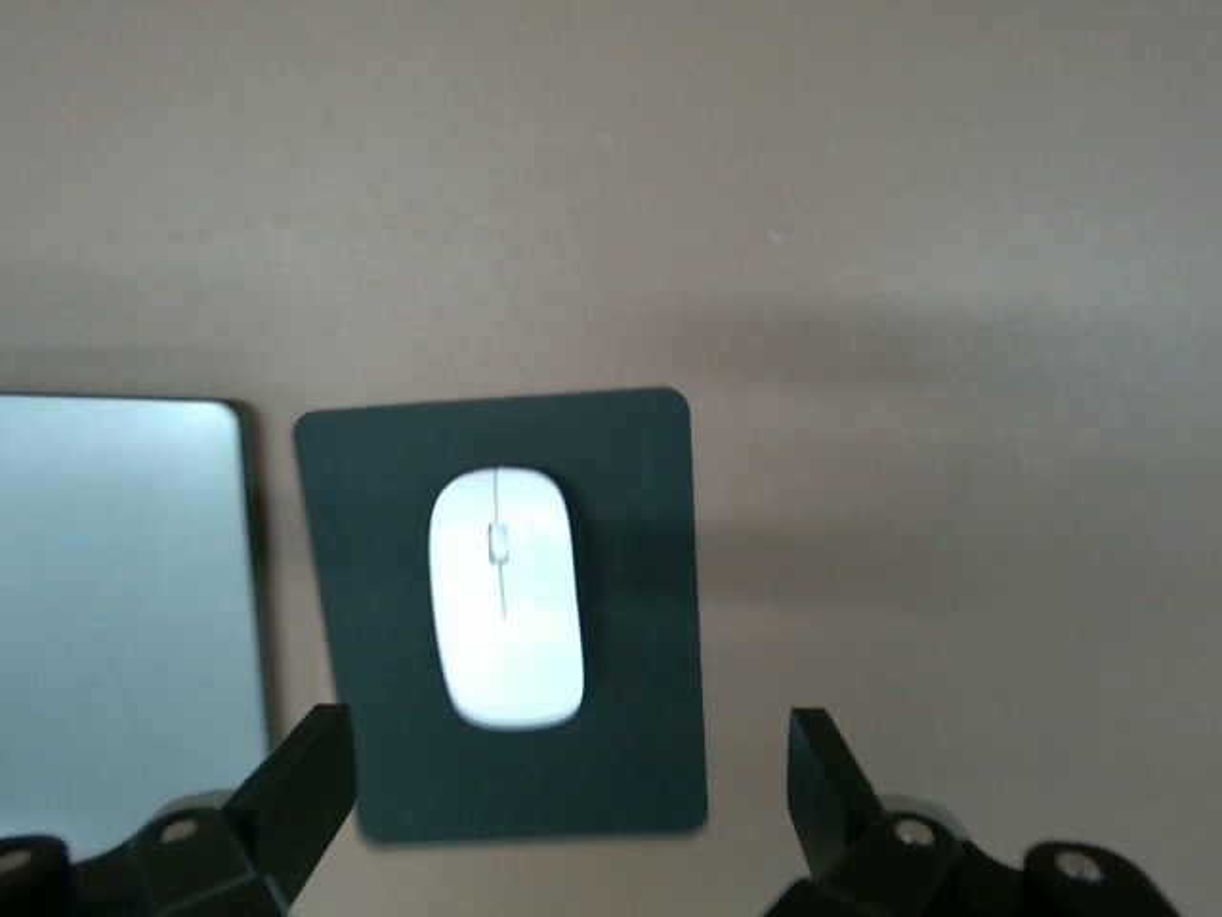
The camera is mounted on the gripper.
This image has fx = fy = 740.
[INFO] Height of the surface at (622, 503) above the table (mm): 0
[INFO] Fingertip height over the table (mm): 150
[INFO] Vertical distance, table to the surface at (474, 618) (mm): 15
